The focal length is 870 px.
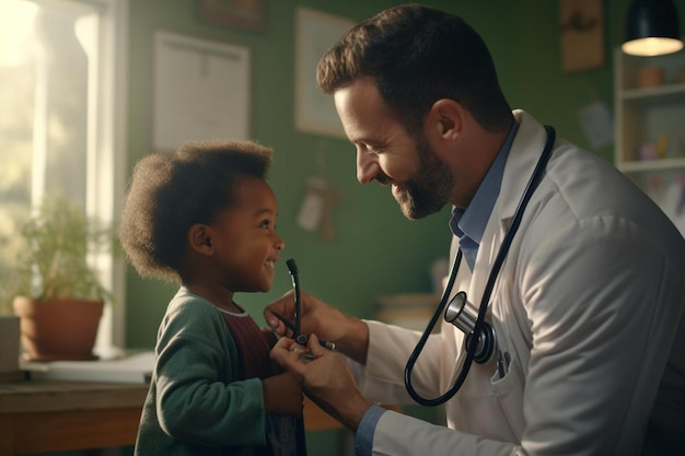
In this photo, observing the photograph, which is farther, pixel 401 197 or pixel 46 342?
pixel 46 342

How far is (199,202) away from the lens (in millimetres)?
1350

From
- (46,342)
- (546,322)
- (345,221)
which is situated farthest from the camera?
(345,221)

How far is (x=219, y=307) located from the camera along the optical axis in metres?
1.35

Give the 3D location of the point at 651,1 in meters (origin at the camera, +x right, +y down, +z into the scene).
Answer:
(1.11, -0.82, 3.12)

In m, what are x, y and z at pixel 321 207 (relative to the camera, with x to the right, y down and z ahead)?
(-0.09, -0.09, 3.69)

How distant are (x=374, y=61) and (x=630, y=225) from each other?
1.61 feet

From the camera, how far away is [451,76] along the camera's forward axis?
1.44 metres

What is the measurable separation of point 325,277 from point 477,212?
2.26 m

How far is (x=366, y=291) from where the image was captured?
3928mm

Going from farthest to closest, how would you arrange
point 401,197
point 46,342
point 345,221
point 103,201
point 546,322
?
point 345,221
point 103,201
point 46,342
point 401,197
point 546,322

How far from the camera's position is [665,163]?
3.96m

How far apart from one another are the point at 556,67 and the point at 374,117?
3482 millimetres

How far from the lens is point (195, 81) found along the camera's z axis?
3.28 meters

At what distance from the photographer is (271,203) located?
139cm

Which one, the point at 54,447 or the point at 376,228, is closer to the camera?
the point at 54,447

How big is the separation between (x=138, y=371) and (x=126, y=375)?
3 centimetres

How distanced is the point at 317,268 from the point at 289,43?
3.16 feet

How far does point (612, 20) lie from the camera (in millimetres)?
4449

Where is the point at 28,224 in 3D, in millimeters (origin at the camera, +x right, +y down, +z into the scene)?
(-827, -9, 2289)

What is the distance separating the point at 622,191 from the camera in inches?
52.2

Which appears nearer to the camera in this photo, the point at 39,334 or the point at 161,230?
the point at 161,230

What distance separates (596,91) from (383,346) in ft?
10.6
